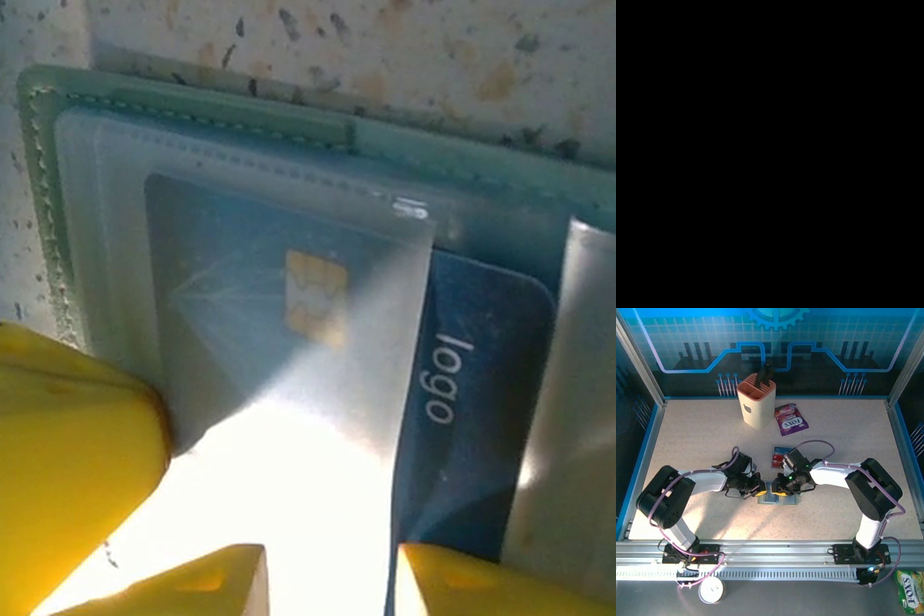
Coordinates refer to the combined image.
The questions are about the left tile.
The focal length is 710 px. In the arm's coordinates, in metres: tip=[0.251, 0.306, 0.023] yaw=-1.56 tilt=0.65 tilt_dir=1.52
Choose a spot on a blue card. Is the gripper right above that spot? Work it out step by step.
Blue card: pixel (467, 392)
Spot straight below the gripper: (359, 550)
Offset right in the picture ~ 0.014 m
Offset up in the picture ~ 0.030 m
Picture right, in the arm's axes = (cos(yaw), sin(yaw)) = (cos(-1.56), sin(-1.56)) = (0.011, -1.000)
Picture up, in the arm's axes = (-sin(yaw), cos(yaw)) = (1.000, 0.011)
Move = offset right * picture right + offset up * picture up = 0.014 * (0.011, -1.000) + 0.030 * (1.000, 0.011) = (0.030, -0.014) m
Target = tip + move = (0.251, 0.306) + (0.030, -0.014) = (0.281, 0.292) m
Length of the move = sqrt(0.030**2 + (-0.014)**2) = 0.033 m
Lined up (within 0.02 m)? 0.033 >= 0.02, so no
